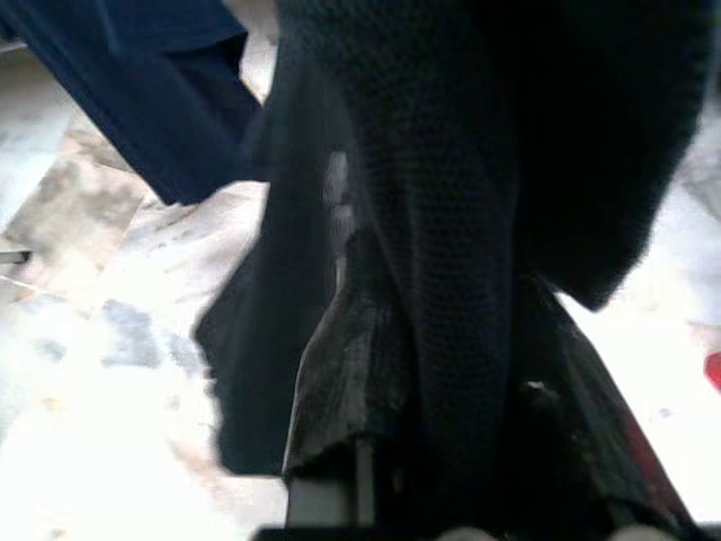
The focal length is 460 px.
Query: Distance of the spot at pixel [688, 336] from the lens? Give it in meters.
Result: 0.747m
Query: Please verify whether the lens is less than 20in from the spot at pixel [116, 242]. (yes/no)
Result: no
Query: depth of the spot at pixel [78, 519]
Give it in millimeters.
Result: 700mm
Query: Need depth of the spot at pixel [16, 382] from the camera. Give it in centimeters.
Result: 84.8cm
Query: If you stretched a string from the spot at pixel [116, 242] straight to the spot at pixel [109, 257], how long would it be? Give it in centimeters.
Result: 3.8cm
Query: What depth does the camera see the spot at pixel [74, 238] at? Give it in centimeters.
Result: 102.6cm
